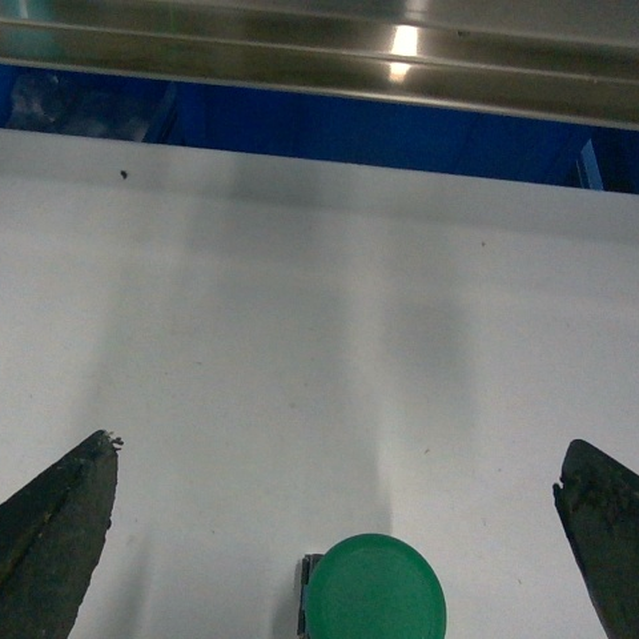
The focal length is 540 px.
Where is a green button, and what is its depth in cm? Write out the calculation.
Location: (377, 586)
Endpoints: (305, 586), (441, 586)
Span in the image = 441 - 305 = 136 px
True span ~ 3.6 cm
Distance from the camera = focal length * true span / span in the image = 540 * 3.6 / 136 = 14.3 cm
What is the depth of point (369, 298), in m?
0.272
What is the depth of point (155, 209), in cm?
29.4
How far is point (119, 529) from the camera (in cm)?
21.6
